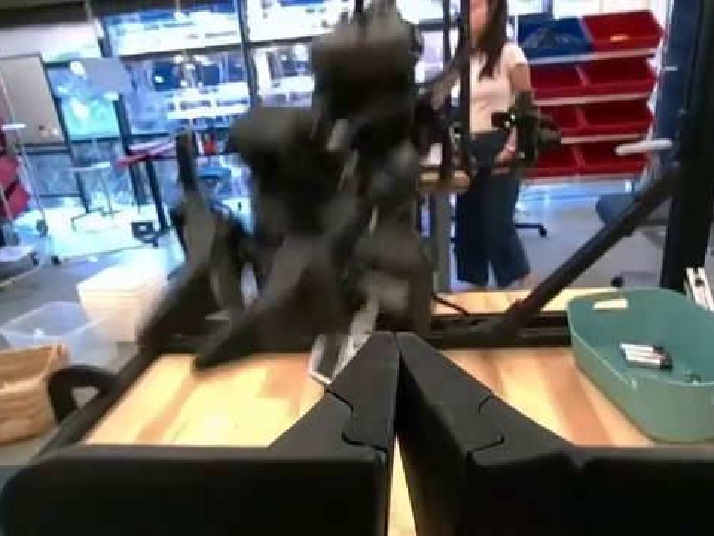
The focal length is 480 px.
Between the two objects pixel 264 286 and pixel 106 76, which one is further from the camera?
pixel 106 76

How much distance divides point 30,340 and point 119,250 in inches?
72.54

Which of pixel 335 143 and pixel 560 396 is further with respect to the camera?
pixel 560 396

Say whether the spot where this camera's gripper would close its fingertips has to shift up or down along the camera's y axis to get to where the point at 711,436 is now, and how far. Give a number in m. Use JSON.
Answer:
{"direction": "down", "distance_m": 0.141}

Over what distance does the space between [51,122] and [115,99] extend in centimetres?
63.2

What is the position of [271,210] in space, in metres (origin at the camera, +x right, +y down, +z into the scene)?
(-0.048, -0.032, 0.267)

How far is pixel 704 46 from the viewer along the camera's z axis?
50.6 centimetres

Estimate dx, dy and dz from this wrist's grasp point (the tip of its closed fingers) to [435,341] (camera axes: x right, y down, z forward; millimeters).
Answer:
(99, 82, 560)

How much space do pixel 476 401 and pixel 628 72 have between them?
4089 mm

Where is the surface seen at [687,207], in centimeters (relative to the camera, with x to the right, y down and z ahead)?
(39.8, -7.2, 57.7)

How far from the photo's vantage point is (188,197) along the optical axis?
291mm

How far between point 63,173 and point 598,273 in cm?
458.1

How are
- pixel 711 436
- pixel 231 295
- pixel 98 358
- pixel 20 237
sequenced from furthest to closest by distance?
pixel 20 237
pixel 98 358
pixel 711 436
pixel 231 295

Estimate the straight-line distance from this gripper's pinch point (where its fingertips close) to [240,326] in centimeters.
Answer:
12.7

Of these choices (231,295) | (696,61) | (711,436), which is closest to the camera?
(231,295)

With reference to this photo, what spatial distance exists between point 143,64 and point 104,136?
29.75 inches

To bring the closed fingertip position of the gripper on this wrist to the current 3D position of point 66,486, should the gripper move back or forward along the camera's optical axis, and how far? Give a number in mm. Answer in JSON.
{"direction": "back", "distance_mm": 74}

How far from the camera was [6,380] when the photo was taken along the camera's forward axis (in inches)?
79.36

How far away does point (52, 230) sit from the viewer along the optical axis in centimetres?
453.6

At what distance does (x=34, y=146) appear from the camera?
4.40 meters

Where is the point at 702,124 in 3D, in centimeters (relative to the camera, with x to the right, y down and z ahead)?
(38.6, -16.0, 53.6)

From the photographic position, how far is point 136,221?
4.59 m

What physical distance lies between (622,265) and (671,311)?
2.21 m

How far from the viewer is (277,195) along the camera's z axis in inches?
10.42

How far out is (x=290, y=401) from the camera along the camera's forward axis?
23.19 inches

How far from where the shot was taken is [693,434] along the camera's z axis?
45.1 centimetres

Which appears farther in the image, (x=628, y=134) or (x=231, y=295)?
(x=628, y=134)
